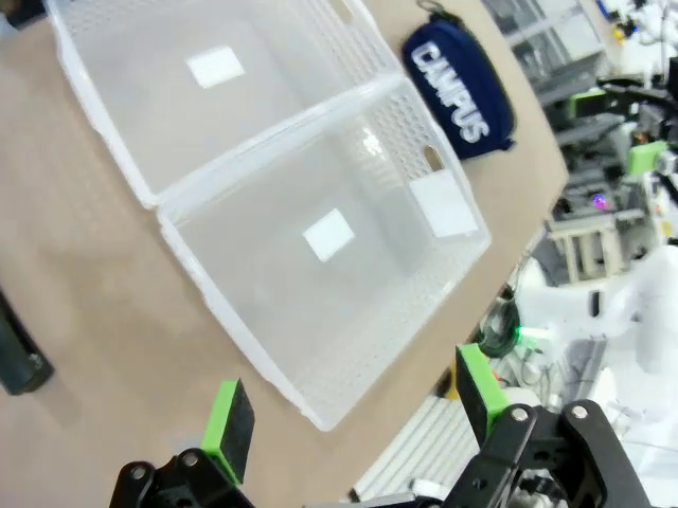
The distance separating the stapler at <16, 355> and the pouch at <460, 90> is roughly 55 centimetres.
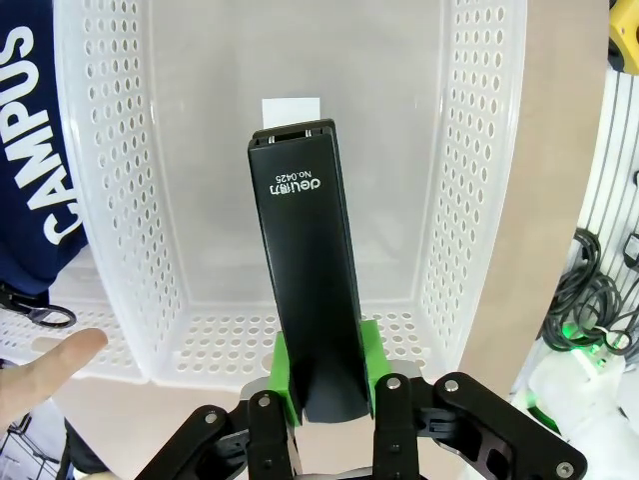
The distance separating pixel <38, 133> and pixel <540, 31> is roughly 34 centimetres.
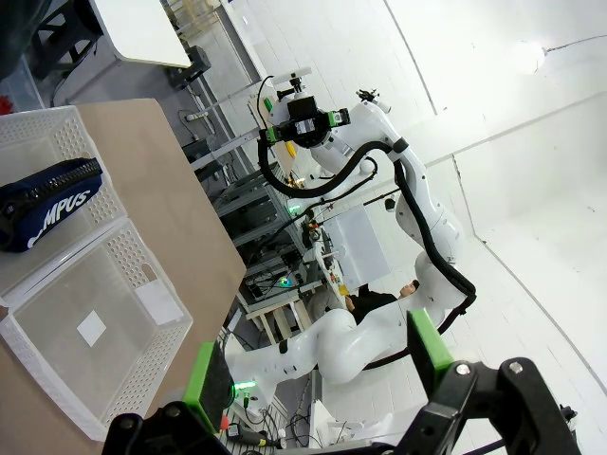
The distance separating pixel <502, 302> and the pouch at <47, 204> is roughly 280 centimetres.
